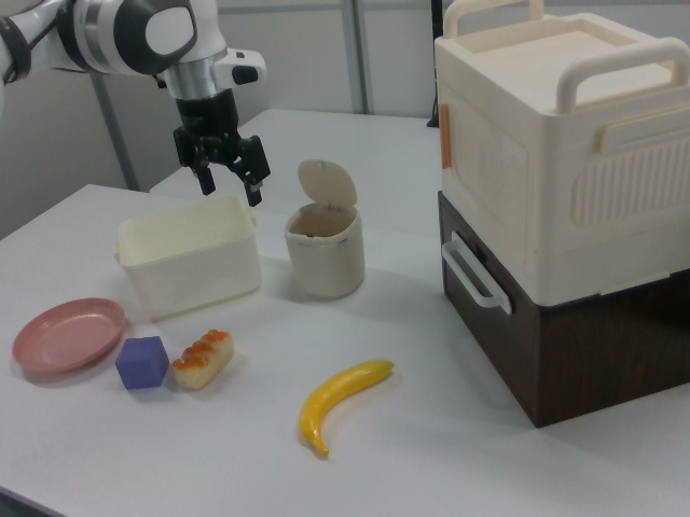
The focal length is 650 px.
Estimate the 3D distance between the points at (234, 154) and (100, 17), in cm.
24.9
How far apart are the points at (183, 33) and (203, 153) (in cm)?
19.7
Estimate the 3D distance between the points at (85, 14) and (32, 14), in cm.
6.9
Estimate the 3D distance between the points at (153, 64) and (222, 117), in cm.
14.2
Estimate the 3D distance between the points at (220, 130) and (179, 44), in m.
0.144
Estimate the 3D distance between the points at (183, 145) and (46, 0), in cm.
25.6
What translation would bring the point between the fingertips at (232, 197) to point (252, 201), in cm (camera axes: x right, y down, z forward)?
3.5, 0.9, -3.6
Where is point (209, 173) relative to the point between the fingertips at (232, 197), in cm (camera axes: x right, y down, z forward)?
-3.6, -3.6, 1.2
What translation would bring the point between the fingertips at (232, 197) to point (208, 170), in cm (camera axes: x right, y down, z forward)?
-3.6, -4.1, 0.8
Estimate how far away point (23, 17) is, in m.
0.717
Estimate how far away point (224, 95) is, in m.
0.855
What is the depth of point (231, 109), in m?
0.864
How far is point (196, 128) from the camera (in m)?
0.856
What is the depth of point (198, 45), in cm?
79.2
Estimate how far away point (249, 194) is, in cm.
91.2
